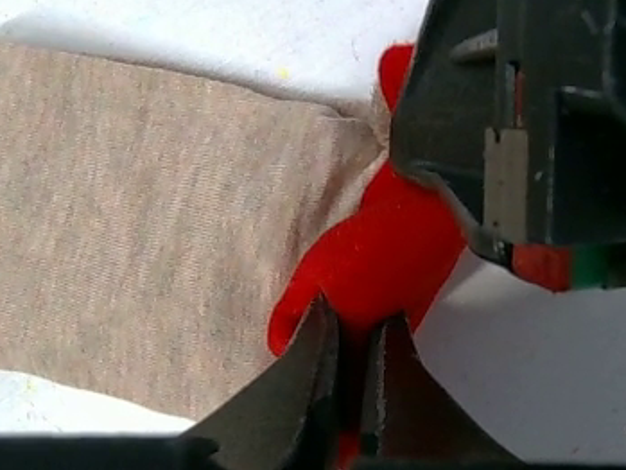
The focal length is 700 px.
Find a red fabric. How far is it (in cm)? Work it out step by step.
Location: (382, 264)
Edge pixels: (315, 246), (422, 317)
Size in the image = √((422 − 315)² + (317 − 246)²) = 128 px
True size ≈ 2.6 cm
Distance from the camera = focal length × true size / size in the image = 700 × 2.6 / 128 = 14.2 cm
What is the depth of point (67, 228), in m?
0.180
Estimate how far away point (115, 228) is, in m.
0.177
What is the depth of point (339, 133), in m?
0.160
